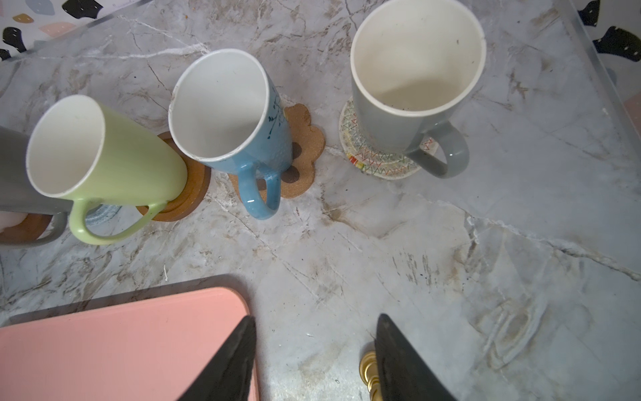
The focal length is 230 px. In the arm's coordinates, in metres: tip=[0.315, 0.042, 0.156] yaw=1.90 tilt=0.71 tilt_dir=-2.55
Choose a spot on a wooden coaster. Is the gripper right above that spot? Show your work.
Wooden coaster: at (183, 205)
Where the gripper would land: (343, 281)
Gap right in the image ≈ -0.185 m
Gap up in the image ≈ 0.079 m
Image right, in the arm's axes = (cos(yaw), sin(yaw)) = (cos(1.90), sin(1.90)) = (-0.323, 0.946)
Image up, in the arm's axes = (-sin(yaw), cos(yaw)) = (-0.946, -0.323)
Move = gap right * image right + gap up * image up = -0.185 * (-0.323, 0.946) + 0.079 * (-0.946, -0.323) = (-0.015, -0.201) m
Goal = tip + move = (0.315, 0.042) + (-0.015, -0.201) = (0.300, -0.159) m
Length of the move = sqrt((-0.015)^2 + (-0.201)^2) = 0.202 m
Lined up (within 0.02 m)? 0.202 >= 0.02, so no
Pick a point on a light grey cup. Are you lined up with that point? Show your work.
Light grey cup: at (417, 56)
Where the gripper would land: (343, 281)
Gap right in the image ≈ 0.071 m
Gap up in the image ≈ 0.172 m
Image right, in the arm's axes = (cos(yaw), sin(yaw)) = (cos(1.90), sin(1.90)) = (-0.323, 0.946)
Image up, in the arm's axes = (-sin(yaw), cos(yaw)) = (-0.946, -0.323)
Move = gap right * image right + gap up * image up = 0.071 * (-0.323, 0.946) + 0.172 * (-0.946, -0.323) = (-0.186, 0.012) m
Goal = tip + move = (0.315, 0.042) + (-0.186, 0.012) = (0.129, 0.054) m
Length of the move = sqrt((-0.186)^2 + 0.012^2) = 0.186 m
Lined up (within 0.02 m)? 0.186 >= 0.02, so no
